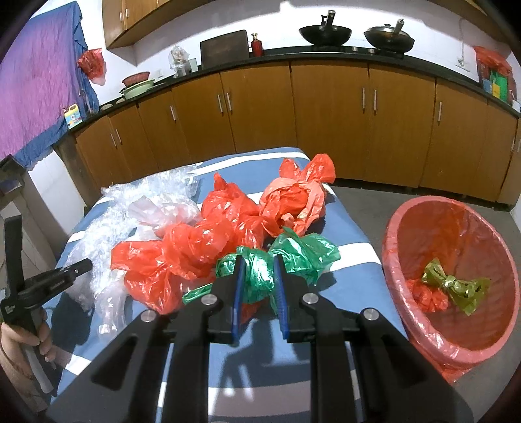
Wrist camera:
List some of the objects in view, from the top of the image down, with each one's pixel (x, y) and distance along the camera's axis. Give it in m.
- red bottle: [256, 46], 1.069 m
- dark cutting board: [228, 47], 1.144 m
- clear plastic bag: [177, 55], 1.116 m
- red plastic basket: [131, 80], 1.263 m
- clear plastic bag: [142, 185], 0.300 m
- red plastic bag: [295, 199], 0.199 m
- red plastic bag: [227, 200], 0.208 m
- clear plastic bag: [158, 212], 0.181 m
- red plastic bag: [191, 253], 0.143 m
- red plastic bag: [148, 279], 0.154 m

